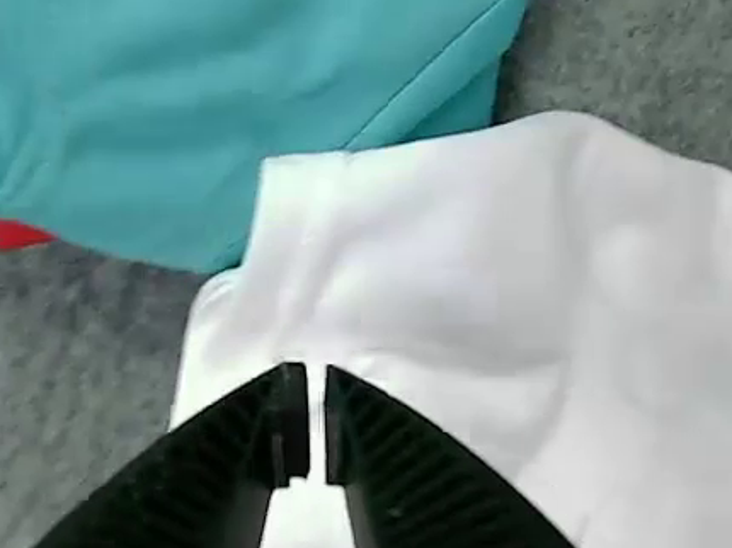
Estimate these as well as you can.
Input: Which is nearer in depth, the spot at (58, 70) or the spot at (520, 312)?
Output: spot at (58, 70)
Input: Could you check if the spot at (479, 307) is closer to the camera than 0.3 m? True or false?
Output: True.
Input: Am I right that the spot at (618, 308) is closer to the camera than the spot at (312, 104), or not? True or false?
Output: False.
